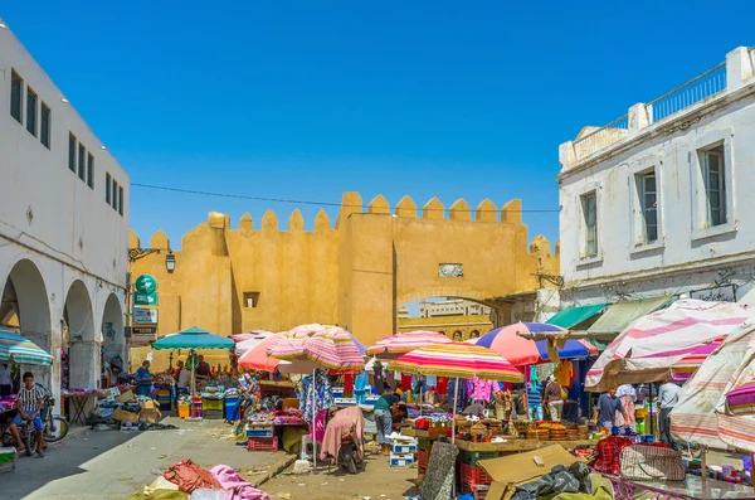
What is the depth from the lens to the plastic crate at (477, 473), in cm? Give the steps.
Edge pixels: (460, 478), (491, 479)
True size across the line of sight ≈ 36.6 cm
Size in pixels = √((491 - 460)² + (479 - 478)²) = 31 px
Focal length ≈ 860 px
Depth = focal length · true size / size in pixels = 860 · 36.6 / 31 = 1015.4 cm
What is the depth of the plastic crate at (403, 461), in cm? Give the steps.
Edge pixels: (389, 460), (414, 460)
True size across the line of sight ≈ 40.8 cm
Size in pixels = 414 - 389 = 25 px
Depth = focal length · true size / size in pixels = 860 · 40.8 / 25 = 1403.5 cm
